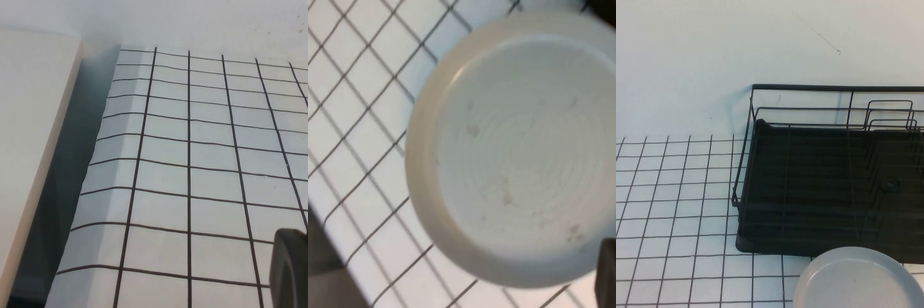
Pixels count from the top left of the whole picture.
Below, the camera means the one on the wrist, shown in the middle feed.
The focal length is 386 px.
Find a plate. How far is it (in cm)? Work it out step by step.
Location: (536, 140)
Edges: (523, 12), (548, 286)
Size in the image = √((548 - 523)² + (286 - 12)²) = 275 px
True size ≈ 21.9 cm
Depth = focal length · true size / size in the image = 386 · 21.9 / 275 = 30.7 cm
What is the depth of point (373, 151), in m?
0.403
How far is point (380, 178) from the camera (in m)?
0.398
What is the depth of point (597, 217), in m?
0.303
